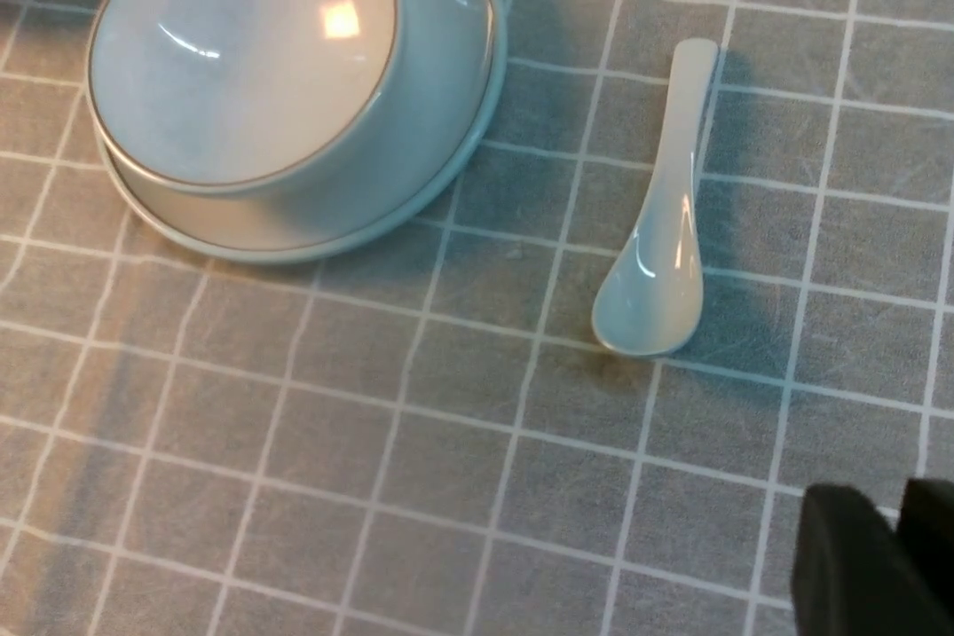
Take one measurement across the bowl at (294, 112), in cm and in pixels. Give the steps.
Actual size ≈ 14.8 cm
Edge pixels: (97, 131), (484, 131)
Apparent size = 484 − 97 = 387 px
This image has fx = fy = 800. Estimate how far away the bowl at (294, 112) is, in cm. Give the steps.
Depth = focal length × actual size / apparent size = 800 × 14.8 / 387 = 30.6 cm
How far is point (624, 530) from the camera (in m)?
0.297
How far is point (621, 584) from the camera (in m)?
0.293
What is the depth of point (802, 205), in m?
0.320
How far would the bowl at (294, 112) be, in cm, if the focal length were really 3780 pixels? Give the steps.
Depth = focal length × actual size / apparent size = 3780 × 14.8 / 387 = 144.6 cm
